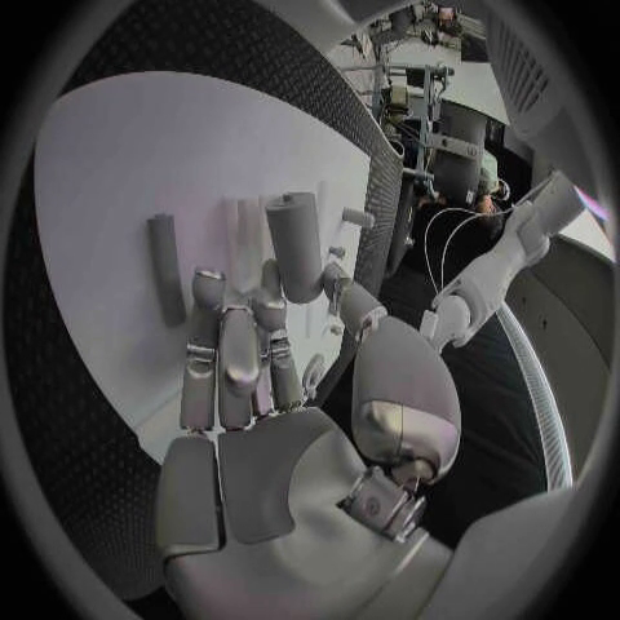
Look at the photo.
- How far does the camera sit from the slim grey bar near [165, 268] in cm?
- Close to 8.3 centimetres.
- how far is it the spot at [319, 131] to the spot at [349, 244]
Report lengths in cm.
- roughly 16.6 centimetres
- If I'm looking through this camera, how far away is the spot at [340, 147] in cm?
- Roughly 18.4 centimetres.
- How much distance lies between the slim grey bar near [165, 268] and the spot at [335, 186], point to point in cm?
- They're about 19.9 centimetres apart.
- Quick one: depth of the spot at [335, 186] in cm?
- I'd say 20.0 centimetres.
